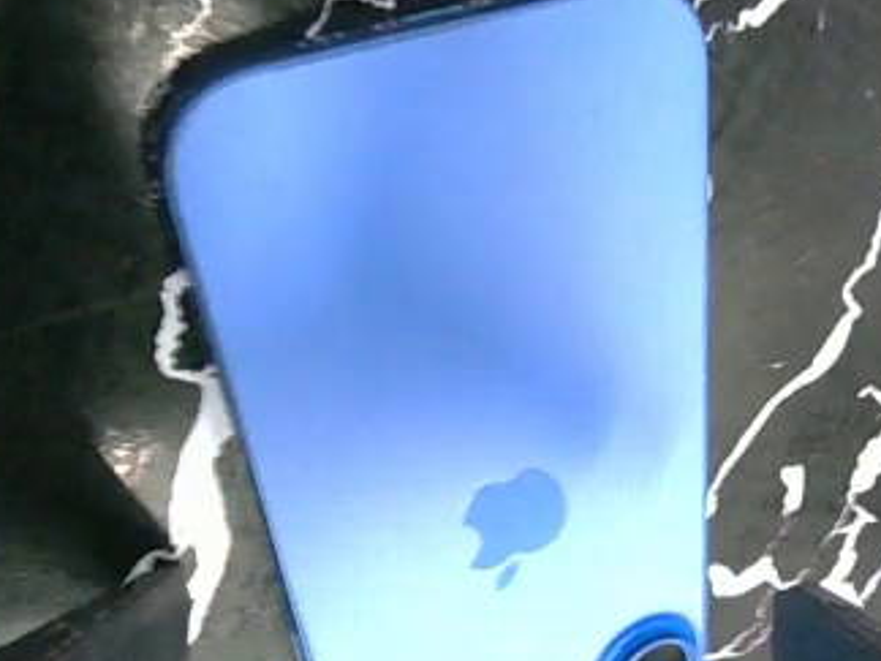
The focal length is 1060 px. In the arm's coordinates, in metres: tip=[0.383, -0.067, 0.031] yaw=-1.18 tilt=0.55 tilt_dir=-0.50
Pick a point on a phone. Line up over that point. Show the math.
Phone: at (458, 403)
Where the gripper would land: (438, 556)
Offset right in the picture ≈ 0.003 m
Offset up in the picture ≈ 0.025 m
Picture right, in the arm's axes = (cos(yaw), sin(yaw)) = (cos(-1.18), sin(-1.18)) = (0.381, -0.925)
Picture up, in the arm's axes = (-sin(yaw), cos(yaw)) = (0.925, 0.381)
Move = offset right * picture right + offset up * picture up = 0.003 * (0.381, -0.925) + 0.025 * (0.925, 0.381) = (0.024, 0.007) m
Target = tip + move = (0.383, -0.067) + (0.024, 0.007) = (0.407, -0.060) m
Distance to move = sqrt(0.024^2 + 0.007^2) = 0.025 m
Already lined up (within 0.02 m)? 0.025 >= 0.02, so no
